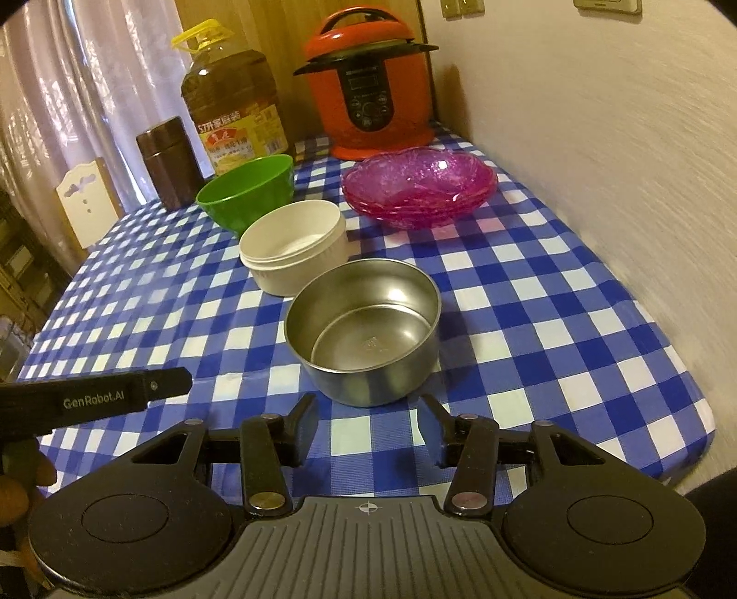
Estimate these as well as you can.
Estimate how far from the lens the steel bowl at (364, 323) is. It's roughly 0.288 m from the lens.
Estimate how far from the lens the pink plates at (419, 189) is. It's roughly 0.422 m from the lens.
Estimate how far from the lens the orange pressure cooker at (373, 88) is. It's roughly 0.451 m from the lens.
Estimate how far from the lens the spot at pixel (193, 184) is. It's roughly 0.629 m from the lens.
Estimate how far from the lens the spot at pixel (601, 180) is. It's roughly 0.259 m from the lens.
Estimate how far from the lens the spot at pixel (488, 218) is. It's roughly 0.371 m from the lens.
